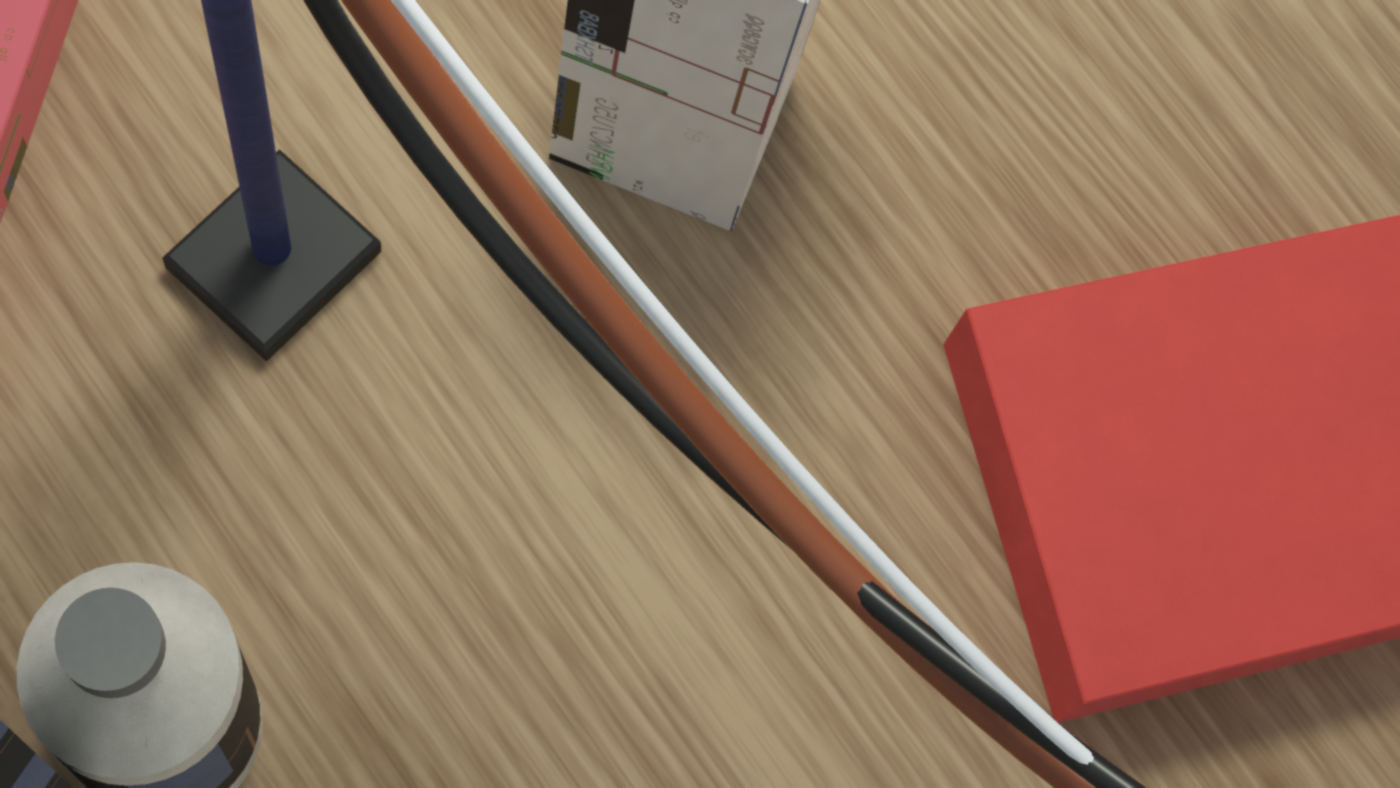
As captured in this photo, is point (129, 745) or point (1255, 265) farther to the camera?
point (1255, 265)

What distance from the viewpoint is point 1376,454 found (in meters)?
0.883

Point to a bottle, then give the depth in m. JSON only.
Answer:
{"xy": [140, 682], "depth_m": 0.703}

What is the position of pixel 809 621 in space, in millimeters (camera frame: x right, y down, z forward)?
(40, 83, 889)

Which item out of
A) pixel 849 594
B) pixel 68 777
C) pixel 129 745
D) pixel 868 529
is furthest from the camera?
pixel 868 529

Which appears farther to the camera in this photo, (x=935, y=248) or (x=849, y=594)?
(x=935, y=248)

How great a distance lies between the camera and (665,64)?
2.674ft

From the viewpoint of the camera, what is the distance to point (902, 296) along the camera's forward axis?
36.55 inches

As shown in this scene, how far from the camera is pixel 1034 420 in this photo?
0.873 metres

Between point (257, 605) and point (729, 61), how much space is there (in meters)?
0.258

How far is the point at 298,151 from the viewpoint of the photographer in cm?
92.0

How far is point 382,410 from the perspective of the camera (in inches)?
35.22

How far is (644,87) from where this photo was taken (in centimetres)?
83.8

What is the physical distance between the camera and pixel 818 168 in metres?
0.940

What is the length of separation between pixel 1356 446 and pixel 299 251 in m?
0.389

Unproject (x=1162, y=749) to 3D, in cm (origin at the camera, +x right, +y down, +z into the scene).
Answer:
(16.8, 12.9, 88.9)

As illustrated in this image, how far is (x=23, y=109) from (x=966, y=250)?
35.4 centimetres

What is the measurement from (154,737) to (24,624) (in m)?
0.150
